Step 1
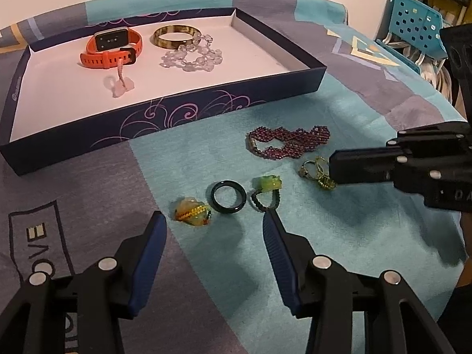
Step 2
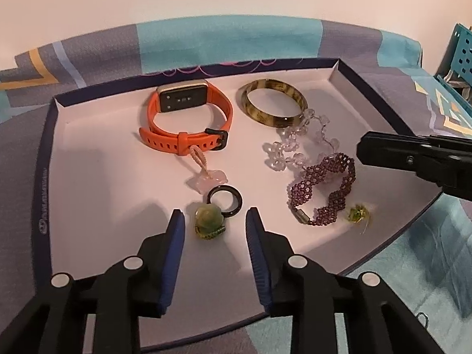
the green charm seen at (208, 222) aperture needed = 0.7 inches
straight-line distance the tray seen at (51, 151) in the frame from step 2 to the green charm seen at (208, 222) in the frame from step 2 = 4.7 inches
